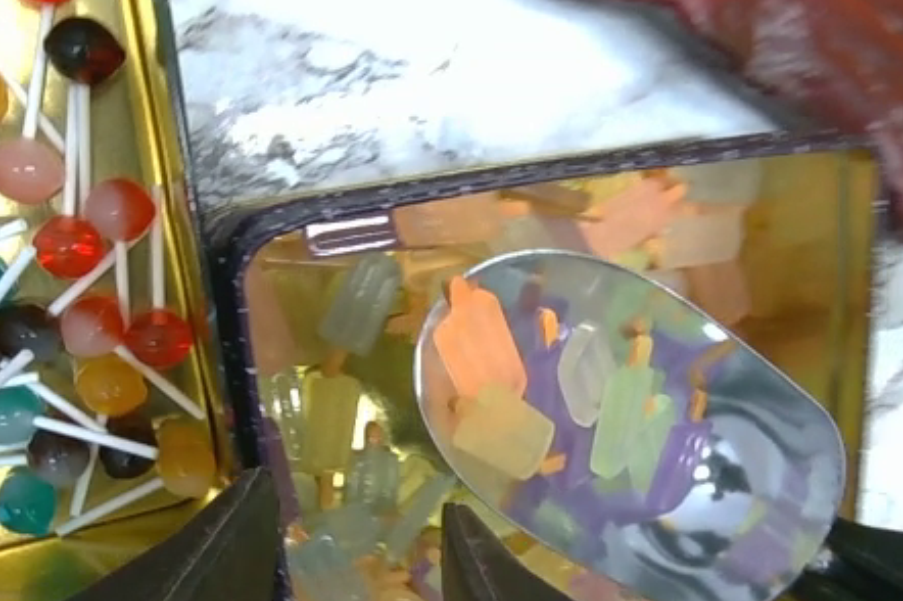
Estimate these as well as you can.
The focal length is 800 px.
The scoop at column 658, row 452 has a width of 0.06 meters.
